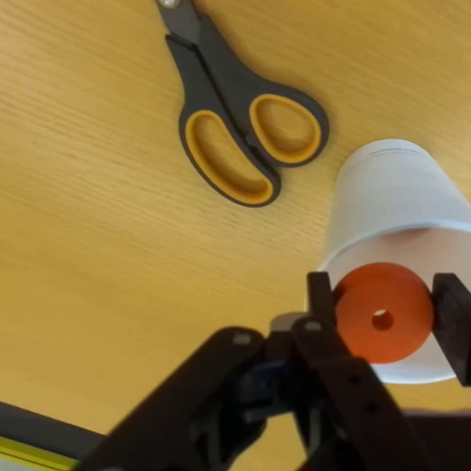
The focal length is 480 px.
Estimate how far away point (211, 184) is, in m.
0.271
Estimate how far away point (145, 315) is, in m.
0.339
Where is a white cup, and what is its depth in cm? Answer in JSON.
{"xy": [406, 221], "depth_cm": 16.6}
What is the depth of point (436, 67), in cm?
23.9
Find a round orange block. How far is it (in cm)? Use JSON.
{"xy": [383, 296], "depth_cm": 15.7}
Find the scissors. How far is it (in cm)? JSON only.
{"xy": [226, 90], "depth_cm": 24.3}
